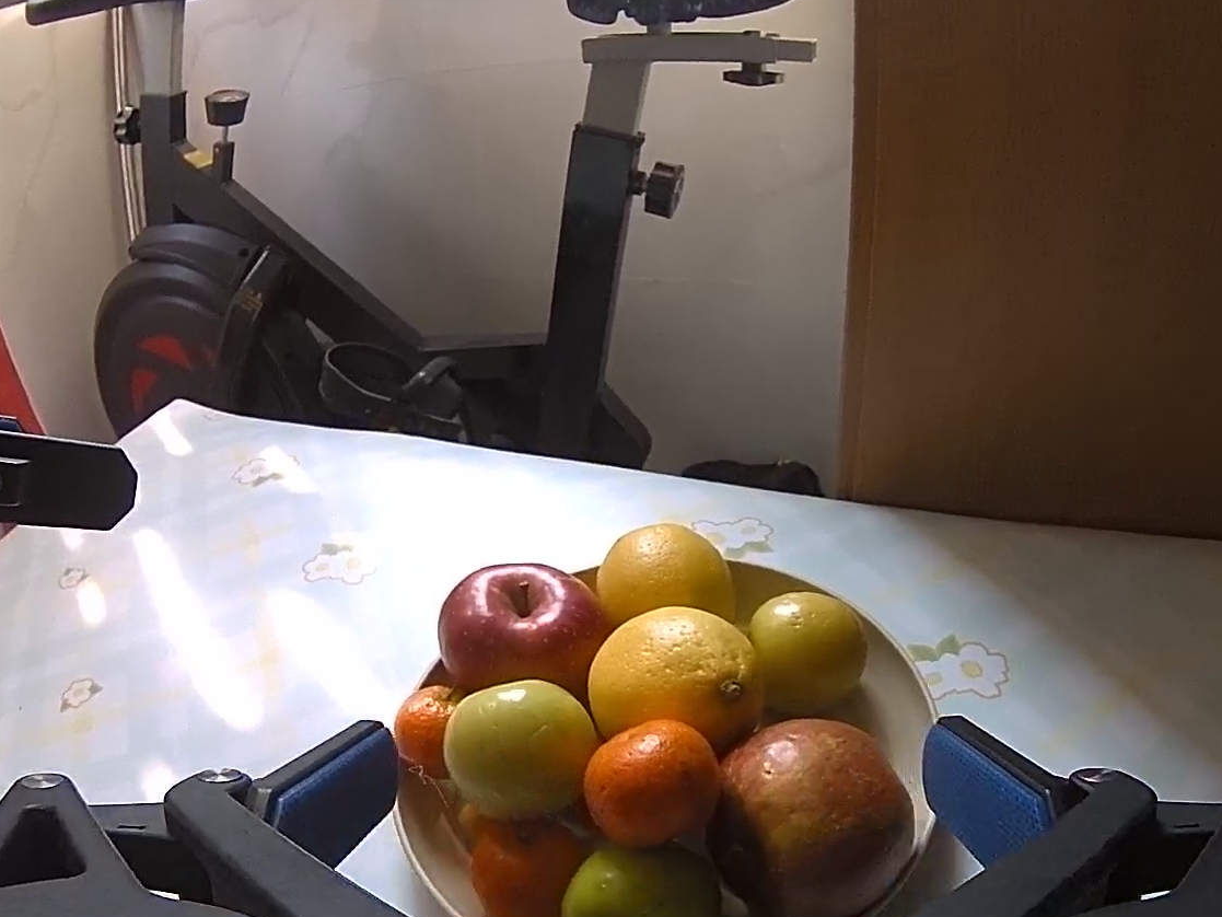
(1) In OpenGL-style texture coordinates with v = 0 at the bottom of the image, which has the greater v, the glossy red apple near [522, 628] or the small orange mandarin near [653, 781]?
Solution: the glossy red apple
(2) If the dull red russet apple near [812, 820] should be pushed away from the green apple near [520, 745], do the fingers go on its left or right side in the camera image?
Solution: left
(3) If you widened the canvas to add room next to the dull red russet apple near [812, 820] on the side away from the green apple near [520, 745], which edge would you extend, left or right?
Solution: right
